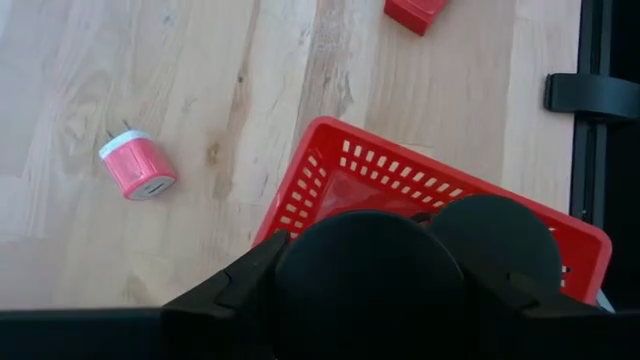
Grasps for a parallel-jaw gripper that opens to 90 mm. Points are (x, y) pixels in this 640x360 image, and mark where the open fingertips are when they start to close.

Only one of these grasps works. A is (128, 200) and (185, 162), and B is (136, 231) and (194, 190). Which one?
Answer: A

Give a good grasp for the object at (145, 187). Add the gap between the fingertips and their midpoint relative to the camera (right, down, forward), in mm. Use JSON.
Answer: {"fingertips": [[113, 194], [187, 141]], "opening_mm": 59, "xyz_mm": [-112, -10, 209]}

